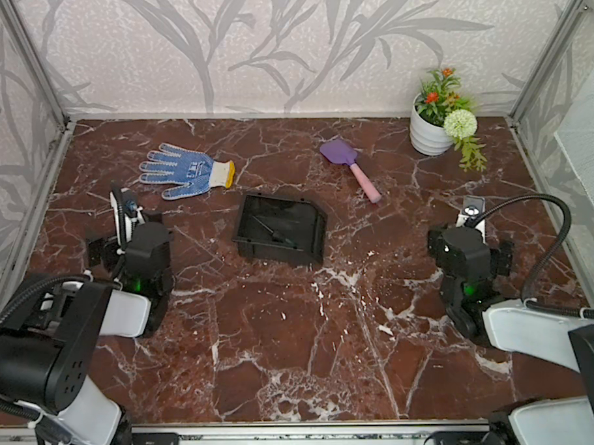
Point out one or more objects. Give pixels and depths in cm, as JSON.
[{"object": "blue white work glove", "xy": [190, 173], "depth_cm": 111.7}, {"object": "potted artificial flower plant", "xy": [445, 118], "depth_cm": 103.6}, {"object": "purple pink toy spatula", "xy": [335, 149], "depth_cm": 116.9}]
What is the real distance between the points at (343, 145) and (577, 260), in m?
0.559
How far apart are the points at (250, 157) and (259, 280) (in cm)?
31.6
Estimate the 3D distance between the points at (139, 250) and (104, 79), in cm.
61.9
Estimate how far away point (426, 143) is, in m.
1.111
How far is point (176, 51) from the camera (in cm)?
112.6
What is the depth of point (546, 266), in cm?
97.5
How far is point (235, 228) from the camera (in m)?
0.942
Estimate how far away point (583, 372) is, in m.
0.477
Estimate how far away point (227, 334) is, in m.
0.886
